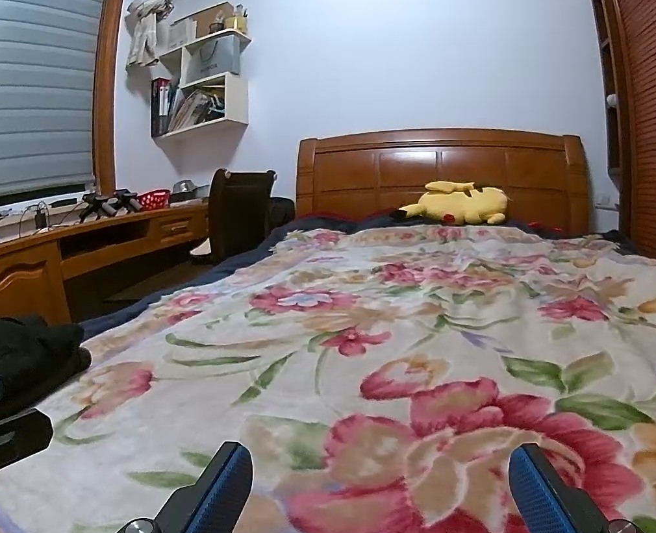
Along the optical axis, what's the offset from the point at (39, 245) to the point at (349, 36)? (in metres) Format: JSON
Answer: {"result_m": 0.76}
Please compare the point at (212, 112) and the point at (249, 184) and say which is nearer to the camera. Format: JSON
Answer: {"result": "point at (249, 184)"}
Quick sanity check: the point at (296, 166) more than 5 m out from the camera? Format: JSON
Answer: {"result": false}
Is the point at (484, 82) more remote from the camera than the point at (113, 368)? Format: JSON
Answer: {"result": true}
